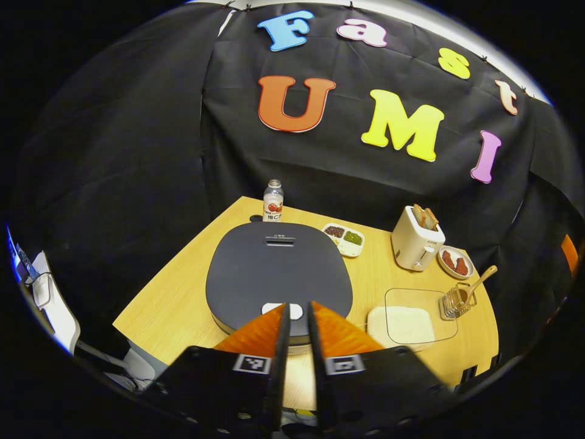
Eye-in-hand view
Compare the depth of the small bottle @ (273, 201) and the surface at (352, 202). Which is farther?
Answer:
The surface at (352, 202)
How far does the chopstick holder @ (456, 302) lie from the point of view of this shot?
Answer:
Around 32.4 cm
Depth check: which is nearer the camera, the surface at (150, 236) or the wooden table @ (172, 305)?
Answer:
The wooden table @ (172, 305)
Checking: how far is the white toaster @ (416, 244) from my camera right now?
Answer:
Around 48.4 cm
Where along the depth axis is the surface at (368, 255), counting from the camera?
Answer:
Around 58.6 cm
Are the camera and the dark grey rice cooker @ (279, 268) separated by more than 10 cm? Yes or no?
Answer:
Yes
